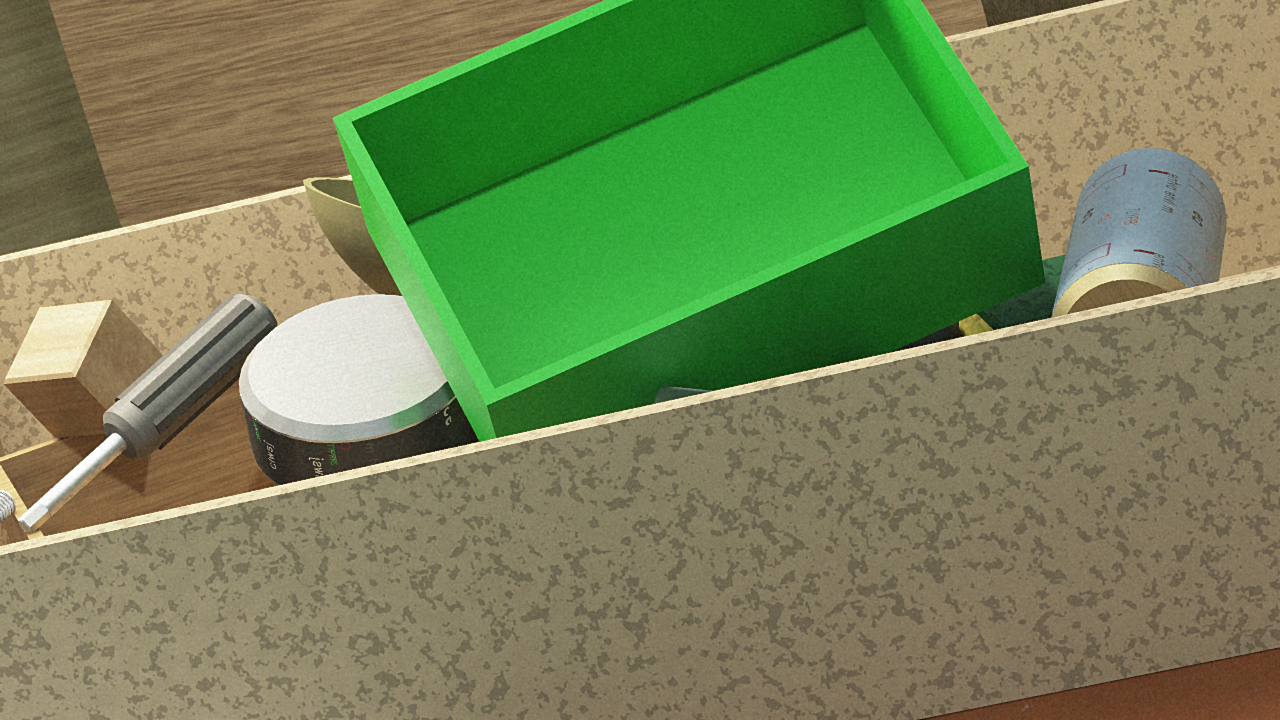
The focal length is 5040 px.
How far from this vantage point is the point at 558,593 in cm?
163.0

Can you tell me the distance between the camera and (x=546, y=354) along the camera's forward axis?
174.0 cm

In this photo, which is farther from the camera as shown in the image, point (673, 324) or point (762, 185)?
point (762, 185)

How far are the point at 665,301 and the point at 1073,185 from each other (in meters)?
0.28

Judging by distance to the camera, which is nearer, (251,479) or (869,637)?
(869,637)

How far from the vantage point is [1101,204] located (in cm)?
172.4

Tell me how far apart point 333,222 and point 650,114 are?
0.14 metres

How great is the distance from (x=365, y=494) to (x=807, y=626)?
0.489 ft

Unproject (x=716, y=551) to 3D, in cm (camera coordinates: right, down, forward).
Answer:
(2.5, 6.1, 161.7)

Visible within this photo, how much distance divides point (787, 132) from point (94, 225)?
127.18 inches

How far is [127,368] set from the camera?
1.93 meters

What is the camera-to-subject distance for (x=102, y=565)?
5.421 ft

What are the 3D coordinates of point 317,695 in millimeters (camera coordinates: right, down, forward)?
(-106, 110, 1656)

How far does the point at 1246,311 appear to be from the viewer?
1563 mm

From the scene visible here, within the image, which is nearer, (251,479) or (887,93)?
(887,93)

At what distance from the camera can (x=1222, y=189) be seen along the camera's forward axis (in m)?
1.96

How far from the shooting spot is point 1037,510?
1.59 meters
